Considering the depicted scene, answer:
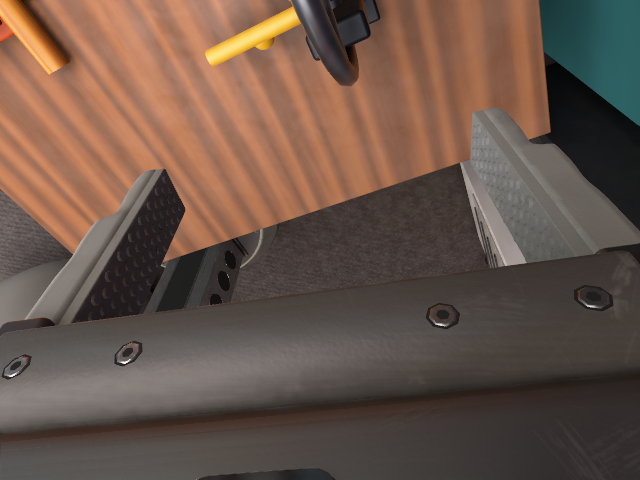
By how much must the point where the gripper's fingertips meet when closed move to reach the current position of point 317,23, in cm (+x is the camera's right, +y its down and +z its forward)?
(0.0, -9.5, 7.9)

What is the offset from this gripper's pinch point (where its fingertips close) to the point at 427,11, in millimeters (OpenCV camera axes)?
(108, -199, 251)

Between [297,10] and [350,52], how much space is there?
120 millimetres

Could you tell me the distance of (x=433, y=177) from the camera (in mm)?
1439

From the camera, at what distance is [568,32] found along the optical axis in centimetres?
54.5

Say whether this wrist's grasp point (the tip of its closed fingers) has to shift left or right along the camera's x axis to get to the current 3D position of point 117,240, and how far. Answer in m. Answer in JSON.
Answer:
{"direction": "left", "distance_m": 0.058}

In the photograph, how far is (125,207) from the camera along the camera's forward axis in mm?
132

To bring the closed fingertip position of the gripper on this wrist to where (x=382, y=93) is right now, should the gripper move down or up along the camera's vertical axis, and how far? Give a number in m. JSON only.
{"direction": "up", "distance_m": 0.137}

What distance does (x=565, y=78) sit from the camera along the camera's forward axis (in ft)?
2.15

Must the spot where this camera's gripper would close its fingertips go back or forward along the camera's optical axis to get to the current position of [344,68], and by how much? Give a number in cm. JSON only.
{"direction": "forward", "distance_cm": 11.6}

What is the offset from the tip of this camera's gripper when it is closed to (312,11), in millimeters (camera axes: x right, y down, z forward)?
(-3, -98, 73)

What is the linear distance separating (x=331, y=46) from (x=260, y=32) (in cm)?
16.3

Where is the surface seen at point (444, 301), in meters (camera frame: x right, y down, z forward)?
(0.019, 0.009, 0.062)

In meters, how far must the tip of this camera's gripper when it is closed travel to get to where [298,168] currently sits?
0.38

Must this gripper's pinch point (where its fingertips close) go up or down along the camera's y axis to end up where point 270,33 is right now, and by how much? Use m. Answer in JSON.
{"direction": "up", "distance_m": 0.164}

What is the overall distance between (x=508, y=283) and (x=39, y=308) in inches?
4.17

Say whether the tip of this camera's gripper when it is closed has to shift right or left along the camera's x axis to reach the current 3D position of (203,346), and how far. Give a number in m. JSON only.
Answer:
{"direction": "left", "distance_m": 0.017}

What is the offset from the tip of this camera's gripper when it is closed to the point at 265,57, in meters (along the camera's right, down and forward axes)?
(-0.057, -0.169, 0.286)

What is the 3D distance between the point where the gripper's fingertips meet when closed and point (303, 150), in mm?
366

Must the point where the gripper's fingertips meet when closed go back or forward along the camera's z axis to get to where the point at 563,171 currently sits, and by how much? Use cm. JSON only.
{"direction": "back", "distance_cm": 4.9}
